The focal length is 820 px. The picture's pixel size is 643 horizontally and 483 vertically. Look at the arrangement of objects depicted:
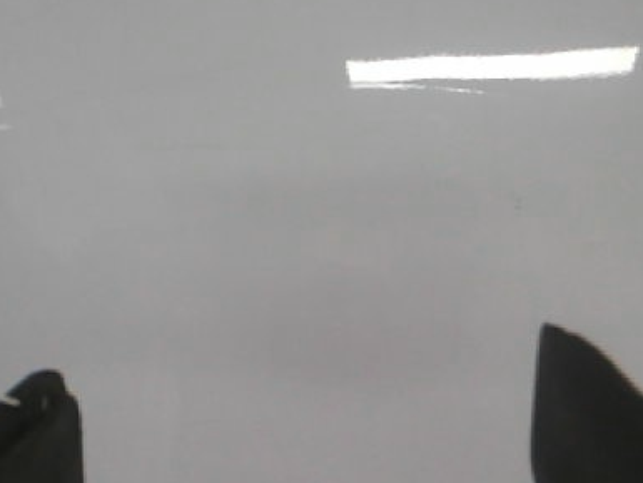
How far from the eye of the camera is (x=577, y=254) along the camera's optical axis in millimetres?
389

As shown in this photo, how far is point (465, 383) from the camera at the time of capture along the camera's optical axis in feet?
1.328

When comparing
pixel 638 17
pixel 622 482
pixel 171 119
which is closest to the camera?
pixel 622 482

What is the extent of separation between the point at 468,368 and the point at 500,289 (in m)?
0.041

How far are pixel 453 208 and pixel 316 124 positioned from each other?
3.02 inches

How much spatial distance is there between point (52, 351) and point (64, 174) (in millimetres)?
92

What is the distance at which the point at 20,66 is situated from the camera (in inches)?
16.11

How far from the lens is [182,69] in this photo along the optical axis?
0.400 meters

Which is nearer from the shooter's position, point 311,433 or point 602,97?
point 602,97

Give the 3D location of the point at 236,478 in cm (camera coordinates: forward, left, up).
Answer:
(42.6, 4.4, -12.0)

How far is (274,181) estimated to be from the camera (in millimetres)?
401

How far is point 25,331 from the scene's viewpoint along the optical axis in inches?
16.85

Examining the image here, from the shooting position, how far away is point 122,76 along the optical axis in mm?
404

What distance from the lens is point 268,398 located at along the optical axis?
41.8 cm

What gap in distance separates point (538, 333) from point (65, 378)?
0.785 feet

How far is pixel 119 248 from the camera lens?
41.6 cm

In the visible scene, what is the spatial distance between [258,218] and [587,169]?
157 mm

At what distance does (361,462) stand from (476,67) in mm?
200

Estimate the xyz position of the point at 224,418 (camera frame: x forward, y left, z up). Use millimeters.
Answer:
(422, 49, -90)

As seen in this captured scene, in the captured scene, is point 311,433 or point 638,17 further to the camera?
point 311,433

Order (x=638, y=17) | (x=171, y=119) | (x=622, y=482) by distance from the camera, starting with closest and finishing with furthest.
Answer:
(x=622, y=482) < (x=638, y=17) < (x=171, y=119)

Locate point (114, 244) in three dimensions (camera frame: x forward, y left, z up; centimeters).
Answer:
(41.6, 10.5, -0.2)

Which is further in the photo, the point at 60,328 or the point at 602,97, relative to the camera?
the point at 60,328
